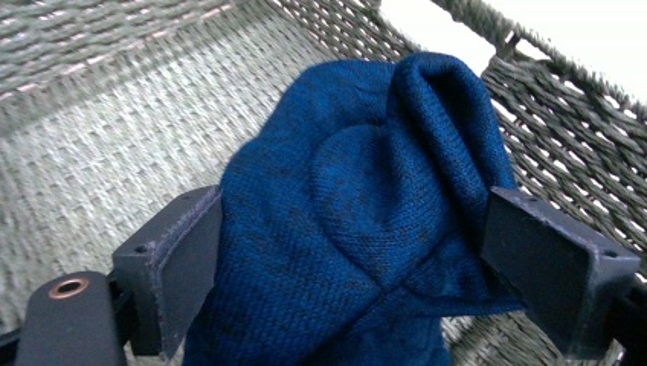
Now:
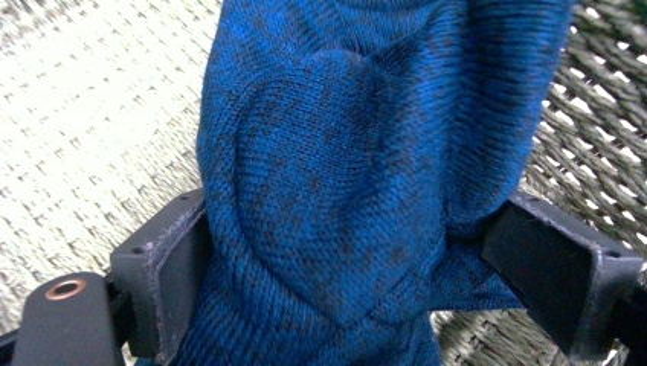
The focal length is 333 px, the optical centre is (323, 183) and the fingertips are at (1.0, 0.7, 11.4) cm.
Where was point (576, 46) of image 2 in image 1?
[553, 123]
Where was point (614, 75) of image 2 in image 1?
[581, 144]
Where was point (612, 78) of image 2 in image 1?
[581, 147]
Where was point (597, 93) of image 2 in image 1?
[571, 157]
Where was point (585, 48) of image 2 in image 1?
[560, 124]
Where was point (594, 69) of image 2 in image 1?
[567, 139]
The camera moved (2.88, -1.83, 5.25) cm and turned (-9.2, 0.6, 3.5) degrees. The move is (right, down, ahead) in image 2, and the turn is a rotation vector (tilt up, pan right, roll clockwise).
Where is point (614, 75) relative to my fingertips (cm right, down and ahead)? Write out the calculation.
Match in image 1: (581, 144)
Lens distortion: small
Corrected for the turn = (581, 144) rotated by (9.2, -0.6, -3.5) degrees = (580, 73)
Parallax in x = 580 - 614 = -34 px
Pixels from centre = 580 - 323 = 257 px
Depth = (focal length · move right - pixels from centre · move ahead) / parallax = (333 · 2.88 - 257 · 5.25) / (-34) = (959.04 - 1349.25) / (-34) = -390.21 / (-34) = 11.5 cm
Right of the camera ≈ 10.2 cm
Down from the camera ≈ -3.8 cm
From the fingertips = (right, down, depth) - fingertips = (10.2, -3.8, 11.5) - (1.0, 0.7, 11.4) = (9.2, -4.5, 0.1) cm
Between the fingers? no
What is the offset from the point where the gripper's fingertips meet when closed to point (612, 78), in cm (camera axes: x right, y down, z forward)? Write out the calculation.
Match in image 1: (581, 147)
Lens distortion: small
Corrected for the turn = (581, 147) rotated by (9.2, -0.6, -3.5) degrees = (580, 76)
Parallax in x = 580 - 612 = -32 px
Pixels from centre = 580 - 323 = 257 px
Depth = (focal length · move right - pixels from centre · move ahead) / parallax = (333 · 2.88 - 257 · 5.25) / (-32) = (959.04 - 1349.25) / (-32) = -390.21 / (-32) = 12.2 cm
Right of the camera = (x - centre x) · depth / focal length = (612 - 323) · 12.2 / 333 = 10.6 cm
Down from the camera = (y - centre y) · depth / focal length = (78 - 183) · 12.2 / 333 = -3.8 cm
From the fingertips = (right, down, depth) - fingertips = (10.6, -3.8, 12.2) - (1.0, 0.7, 11.4) = (9.6, -4.5, 0.8) cm
Between the fingers? no
